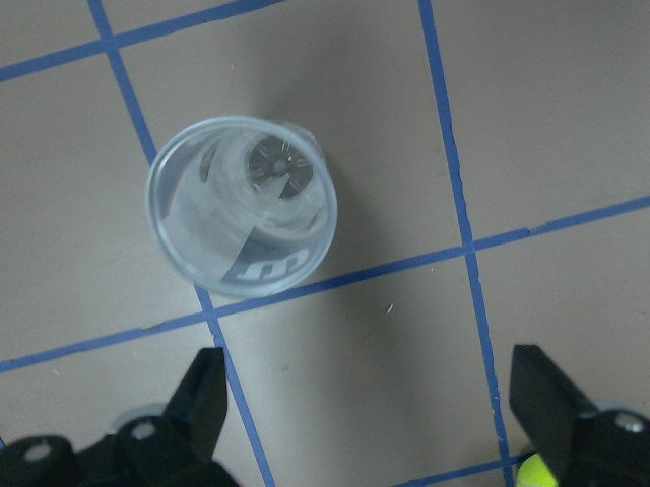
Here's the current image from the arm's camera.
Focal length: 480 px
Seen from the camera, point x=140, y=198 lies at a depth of 0.399 m.
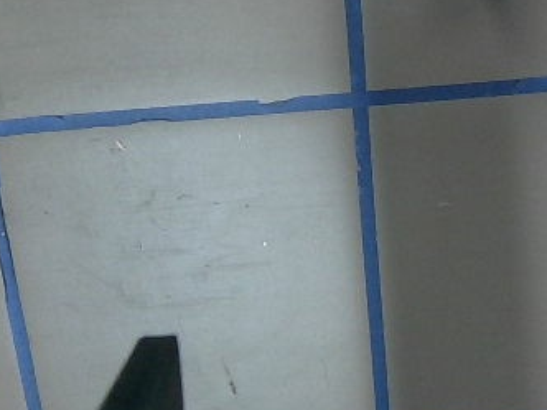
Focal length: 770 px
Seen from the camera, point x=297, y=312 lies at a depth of 0.526 m.
